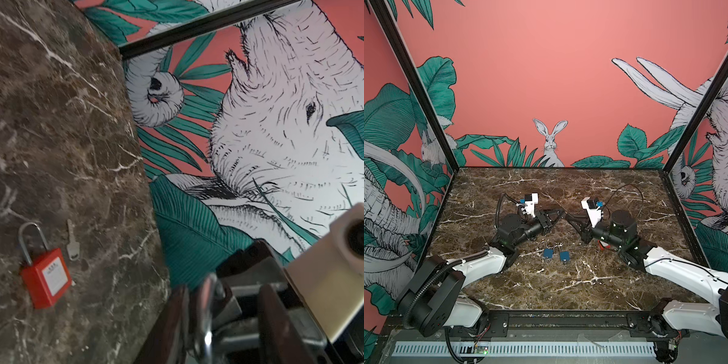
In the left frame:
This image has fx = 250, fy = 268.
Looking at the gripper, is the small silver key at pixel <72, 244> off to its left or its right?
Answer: Left.
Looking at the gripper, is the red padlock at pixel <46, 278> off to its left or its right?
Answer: Left.
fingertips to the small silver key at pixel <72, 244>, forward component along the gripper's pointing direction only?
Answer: Approximately 8.0 inches.
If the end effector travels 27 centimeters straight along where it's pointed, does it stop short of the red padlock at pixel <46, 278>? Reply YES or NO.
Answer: NO.
